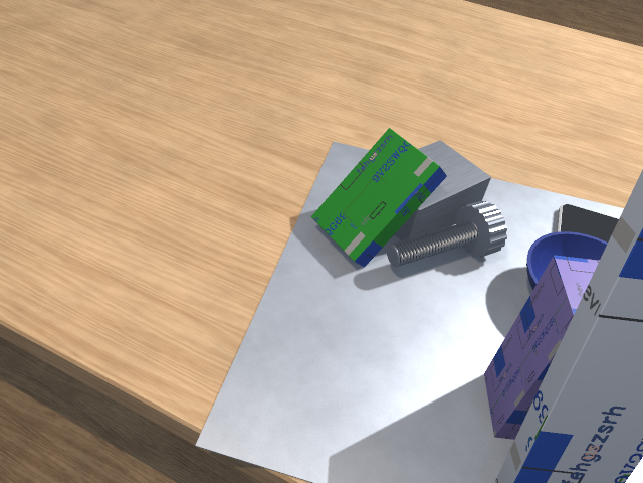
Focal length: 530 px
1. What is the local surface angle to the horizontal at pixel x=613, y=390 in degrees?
~77 degrees.
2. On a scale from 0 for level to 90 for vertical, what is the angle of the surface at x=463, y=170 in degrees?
~0 degrees.
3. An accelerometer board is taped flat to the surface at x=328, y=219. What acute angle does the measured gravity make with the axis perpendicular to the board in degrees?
~42 degrees.
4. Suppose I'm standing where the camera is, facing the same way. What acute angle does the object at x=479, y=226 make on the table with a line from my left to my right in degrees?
~26 degrees.
